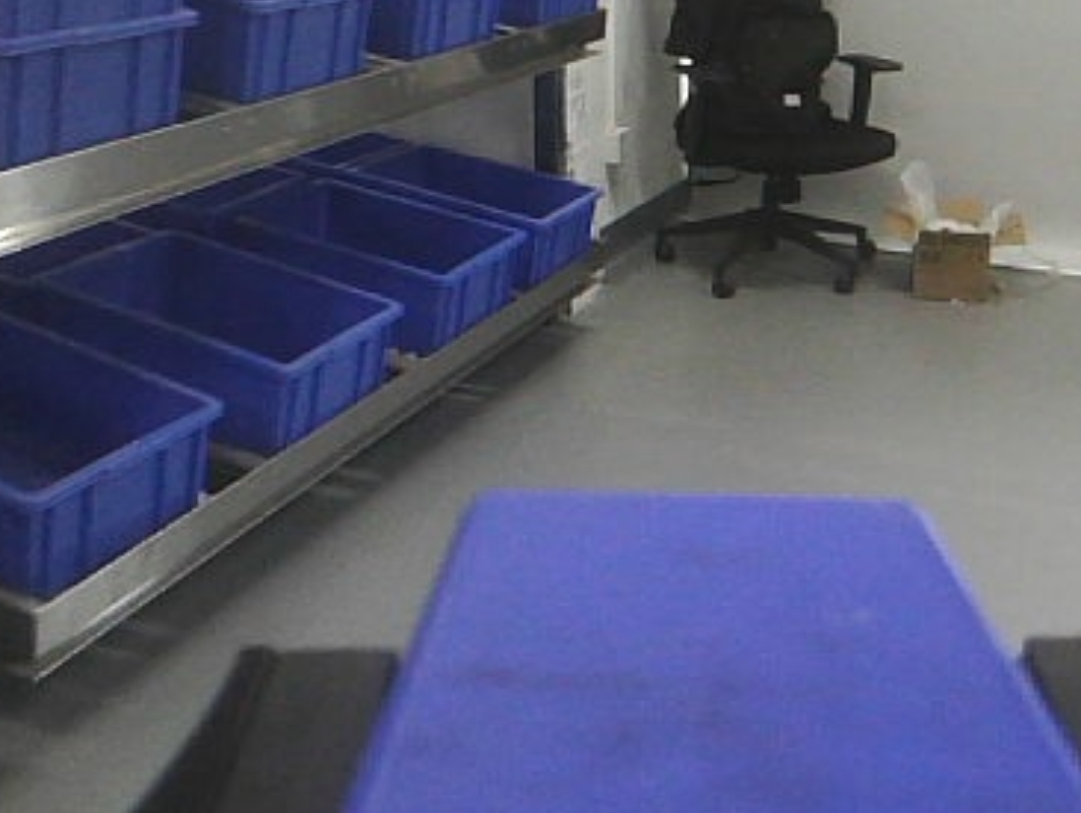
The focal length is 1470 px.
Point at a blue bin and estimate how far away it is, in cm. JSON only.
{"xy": [282, 326], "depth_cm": 245.8}
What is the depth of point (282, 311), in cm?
245.2
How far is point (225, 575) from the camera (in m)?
2.22
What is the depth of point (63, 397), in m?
2.08
